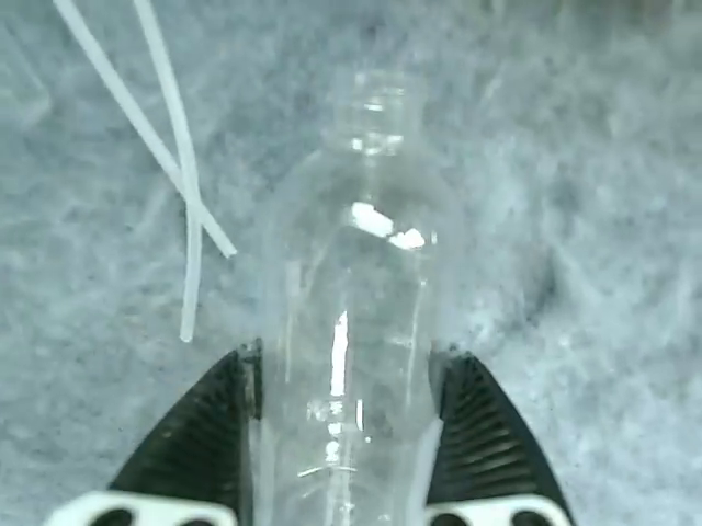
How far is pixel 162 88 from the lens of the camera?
0.368 feet

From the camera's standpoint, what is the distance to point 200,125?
115 millimetres

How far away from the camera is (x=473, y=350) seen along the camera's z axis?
0.132m

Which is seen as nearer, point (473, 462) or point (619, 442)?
point (473, 462)

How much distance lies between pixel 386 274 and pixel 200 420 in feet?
0.165

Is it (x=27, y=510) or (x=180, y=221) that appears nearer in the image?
(x=180, y=221)

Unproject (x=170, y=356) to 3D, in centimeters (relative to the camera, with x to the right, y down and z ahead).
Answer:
(-5.2, 2.5, 13.3)

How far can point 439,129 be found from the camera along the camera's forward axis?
114 mm

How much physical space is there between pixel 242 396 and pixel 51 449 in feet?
0.271

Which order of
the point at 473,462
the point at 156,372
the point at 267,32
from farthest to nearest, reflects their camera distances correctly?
the point at 156,372 > the point at 267,32 > the point at 473,462

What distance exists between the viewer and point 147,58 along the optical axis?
0.110 m

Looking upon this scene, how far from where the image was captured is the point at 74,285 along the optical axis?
127 mm

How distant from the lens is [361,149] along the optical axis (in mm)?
110

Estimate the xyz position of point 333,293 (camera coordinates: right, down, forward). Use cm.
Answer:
(-0.7, 0.7, 11.6)

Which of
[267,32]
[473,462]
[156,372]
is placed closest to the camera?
[473,462]

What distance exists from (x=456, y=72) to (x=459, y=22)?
0.010 metres

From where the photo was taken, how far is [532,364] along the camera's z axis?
0.435 feet

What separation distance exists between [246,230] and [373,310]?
3.7 centimetres

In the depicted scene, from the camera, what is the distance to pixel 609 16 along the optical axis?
4.14 inches

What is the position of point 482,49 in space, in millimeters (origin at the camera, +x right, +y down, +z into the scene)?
(26, -47, 108)

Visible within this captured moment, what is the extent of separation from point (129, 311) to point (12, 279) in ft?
0.099

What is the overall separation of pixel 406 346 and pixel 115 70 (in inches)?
3.62

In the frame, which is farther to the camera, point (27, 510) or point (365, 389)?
point (27, 510)
